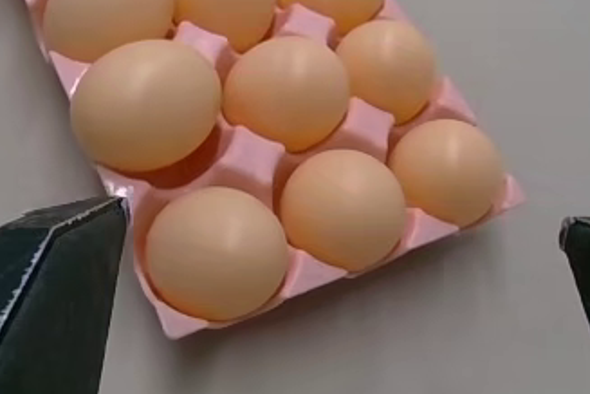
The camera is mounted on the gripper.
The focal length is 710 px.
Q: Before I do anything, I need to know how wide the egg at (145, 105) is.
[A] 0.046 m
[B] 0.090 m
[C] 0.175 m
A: A
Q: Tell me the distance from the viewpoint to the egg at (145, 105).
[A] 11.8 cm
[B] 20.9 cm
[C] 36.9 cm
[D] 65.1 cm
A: B
